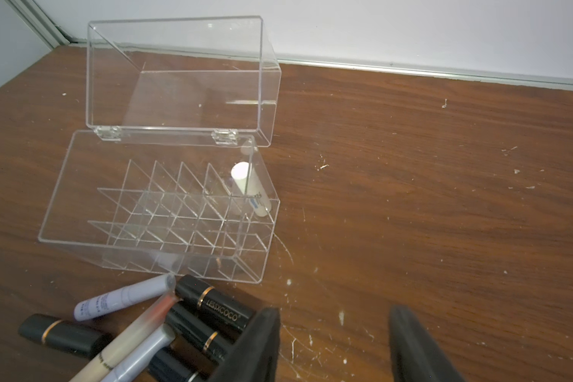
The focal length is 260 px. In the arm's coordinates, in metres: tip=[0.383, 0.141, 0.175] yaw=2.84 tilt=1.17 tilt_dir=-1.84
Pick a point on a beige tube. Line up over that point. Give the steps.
Beige tube: at (133, 336)
Where the gripper would land: (336, 366)
Offset right in the image ≈ -0.177 m
Offset up in the image ≈ 0.018 m
Image right, in the arm's axes = (cos(yaw), sin(yaw)) = (cos(2.84), sin(2.84)) = (-0.955, 0.297)
Image up, in the arm's axes = (-sin(yaw), cos(yaw)) = (-0.297, -0.955)
Move = offset right · image right + offset up · image up = -0.177 · (-0.955, 0.297) + 0.018 · (-0.297, -0.955) = (0.164, -0.070) m
New position = tip + move = (0.383, 0.141) + (0.164, -0.070) = (0.547, 0.071) m
Length of the move = √(0.164² + (-0.070)²) = 0.178 m
Lined up already (within 0.02 m)? 0.178 ≥ 0.02, so no
